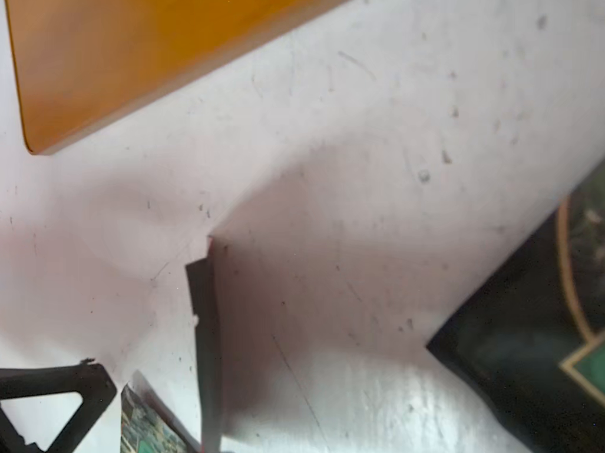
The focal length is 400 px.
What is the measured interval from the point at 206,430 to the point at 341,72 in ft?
0.416

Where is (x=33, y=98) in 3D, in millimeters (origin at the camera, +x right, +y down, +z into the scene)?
(-170, -77, 224)

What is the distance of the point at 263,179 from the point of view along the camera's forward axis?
0.140 meters

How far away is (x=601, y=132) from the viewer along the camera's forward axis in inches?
3.66

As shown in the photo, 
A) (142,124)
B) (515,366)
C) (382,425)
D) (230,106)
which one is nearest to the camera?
(515,366)

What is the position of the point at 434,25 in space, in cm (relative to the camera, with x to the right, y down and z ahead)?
(2.9, -4.4, 10.7)

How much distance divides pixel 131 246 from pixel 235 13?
0.391ft

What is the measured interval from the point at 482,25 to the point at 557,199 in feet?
0.128

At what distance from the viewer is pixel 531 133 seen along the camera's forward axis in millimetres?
99

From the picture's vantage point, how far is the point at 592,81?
93 mm

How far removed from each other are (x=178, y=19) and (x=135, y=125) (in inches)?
2.27

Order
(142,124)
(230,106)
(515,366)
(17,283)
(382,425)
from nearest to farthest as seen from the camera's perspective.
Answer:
1. (515,366)
2. (382,425)
3. (230,106)
4. (142,124)
5. (17,283)

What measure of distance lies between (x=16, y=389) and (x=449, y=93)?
181mm

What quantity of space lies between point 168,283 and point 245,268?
0.051m

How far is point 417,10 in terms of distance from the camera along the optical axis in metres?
0.108

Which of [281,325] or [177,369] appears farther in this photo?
[177,369]

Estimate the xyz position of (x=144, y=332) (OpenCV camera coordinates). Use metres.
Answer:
(-0.084, 0.052, 0.194)

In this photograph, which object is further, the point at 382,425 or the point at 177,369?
the point at 177,369

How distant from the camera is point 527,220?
101mm

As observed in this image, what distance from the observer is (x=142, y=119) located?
0.176m

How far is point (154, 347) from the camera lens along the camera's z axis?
0.191 m

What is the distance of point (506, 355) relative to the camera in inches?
3.99

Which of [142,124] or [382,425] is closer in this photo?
[382,425]
